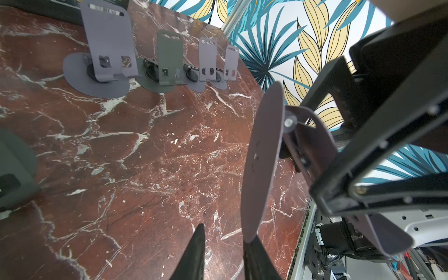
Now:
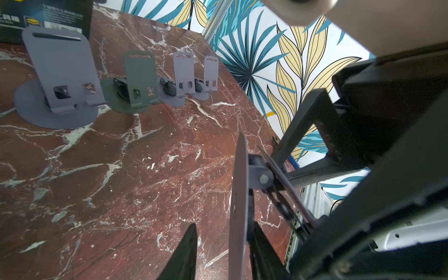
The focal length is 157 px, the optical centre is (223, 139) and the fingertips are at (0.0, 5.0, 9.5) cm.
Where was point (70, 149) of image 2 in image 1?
[106, 116]
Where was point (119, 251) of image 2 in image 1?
[146, 210]
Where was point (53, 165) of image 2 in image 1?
[93, 127]
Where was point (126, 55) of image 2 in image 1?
[159, 35]
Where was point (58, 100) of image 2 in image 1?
[101, 68]
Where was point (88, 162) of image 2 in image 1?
[121, 129]
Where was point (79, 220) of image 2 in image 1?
[114, 177]
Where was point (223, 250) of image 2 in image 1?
[238, 227]
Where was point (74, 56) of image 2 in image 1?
[118, 29]
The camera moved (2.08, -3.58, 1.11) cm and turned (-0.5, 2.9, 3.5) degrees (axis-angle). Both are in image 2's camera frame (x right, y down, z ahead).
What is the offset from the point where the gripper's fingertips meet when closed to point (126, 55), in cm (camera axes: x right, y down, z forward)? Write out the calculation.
Match in image 1: (159, 35)
Lens distortion: small, but non-square pixels can throw off triangulation
Estimated depth ≈ 23.3 cm
Right of the camera ≈ -14.5 cm
Down from the camera ≈ -11.7 cm
Offset = (right, down, depth) - fingertips = (-14.5, -11.7, 23.3) - (0.0, 5.0, 9.5) = (-14.5, -16.7, 13.8) cm
Between the fingers? no
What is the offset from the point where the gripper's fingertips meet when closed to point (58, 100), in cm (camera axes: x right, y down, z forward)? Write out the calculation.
Match in image 1: (101, 68)
Lens distortion: small, but non-square pixels can throw off triangulation
Estimated depth ≈ 18.7 cm
Right of the camera ≈ -19.7 cm
Down from the camera ≈ -4.4 cm
Offset = (right, down, depth) - fingertips = (-19.7, -4.4, 18.7) - (0.0, 5.0, 9.5) = (-19.7, -9.4, 9.2) cm
Between the fingers? no
